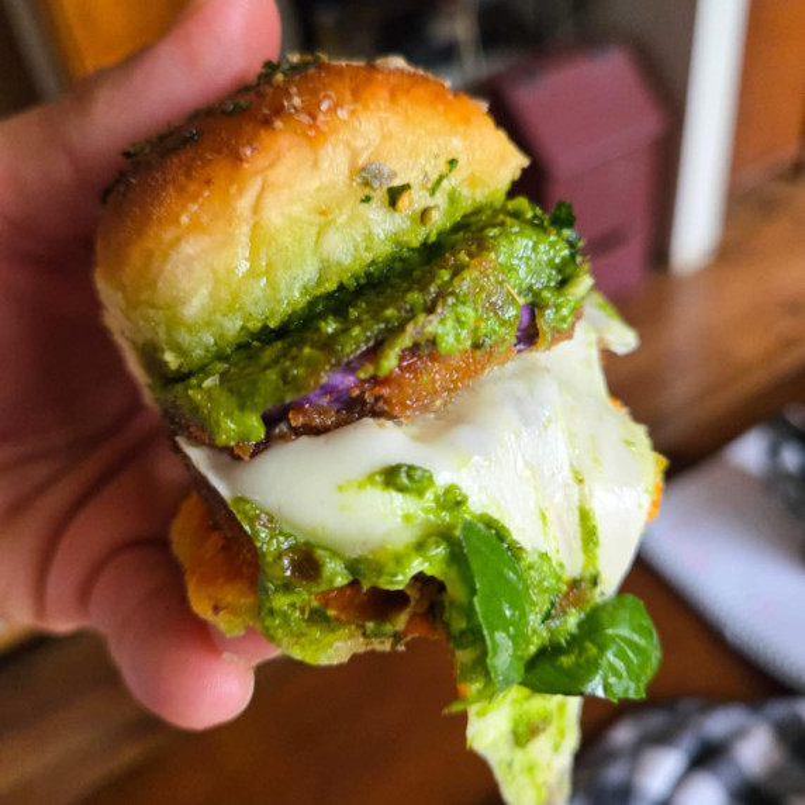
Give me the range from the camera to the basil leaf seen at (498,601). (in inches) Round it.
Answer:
approx. 7 inches
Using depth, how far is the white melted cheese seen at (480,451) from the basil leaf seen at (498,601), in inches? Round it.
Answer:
approx. 1 inch
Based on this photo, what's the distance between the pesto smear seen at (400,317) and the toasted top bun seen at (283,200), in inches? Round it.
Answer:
approx. 1 inch
